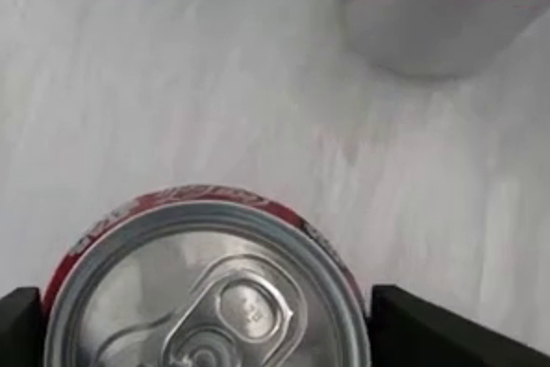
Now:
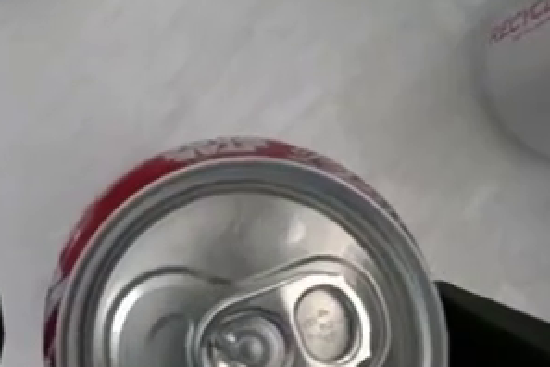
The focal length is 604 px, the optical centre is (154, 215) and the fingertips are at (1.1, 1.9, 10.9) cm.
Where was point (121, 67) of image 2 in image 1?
[59, 171]
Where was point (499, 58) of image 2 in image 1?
[355, 18]
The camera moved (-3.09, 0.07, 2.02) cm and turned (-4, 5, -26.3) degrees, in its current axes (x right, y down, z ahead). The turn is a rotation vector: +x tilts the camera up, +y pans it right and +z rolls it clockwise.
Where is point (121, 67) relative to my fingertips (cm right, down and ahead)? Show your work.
In image 1: (59, 171)
Lens distortion: small
Without the rotation = (59, 171) rotated by (4, -5, 26.3) degrees = (45, 78)
Parallax in x = 45 - 121 = -76 px
Pixels from centre = 45 - 154 = -109 px
Depth = (focal length · move right - pixels from centre · move ahead) / parallax = (604 · (-3.09) - (-109) · 2.02) / (-76) = (-1866.36 - (-220.18)) / (-76) = -1646.18 / (-76) = 21.7 cm
Right of the camera = (x - centre x) · depth / focal length = (121 - 154) · 21.7 / 604 = -1.2 cm
Down from the camera = (y - centre y) · depth / focal length = (67 - 215) · 21.7 / 604 = -5.3 cm
Offset = (right, down, depth) - fingertips = (-1.2, -5.3, 21.7) - (1.1, 1.9, 10.9) = (-2.3, -7.2, 10.8) cm
Between the fingers? no
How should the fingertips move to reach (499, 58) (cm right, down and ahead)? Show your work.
In image 1: (355, 18)
Lens distortion: small
Without the rotation = (355, 18) rotated by (4, -5, 26.3) degrees = (377, 76)
Parallax in x = 377 - 499 = -122 px
Pixels from centre = 377 - 154 = 223 px
Depth = (focal length · move right - pixels from centre · move ahead) / parallax = (604 · (-3.09) - 223 · 2.02) / (-122) = (-1866.36 - 450.46) / (-122) = -2316.82 / (-122) = 19.0 cm
Right of the camera ≈ 11.0 cm
Down from the camera ≈ -5.0 cm
Offset = (right, down, depth) - fingertips = (11.0, -5.0, 19.0) - (1.1, 1.9, 10.9) = (9.9, -6.9, 8.1) cm
Between the fingers? no
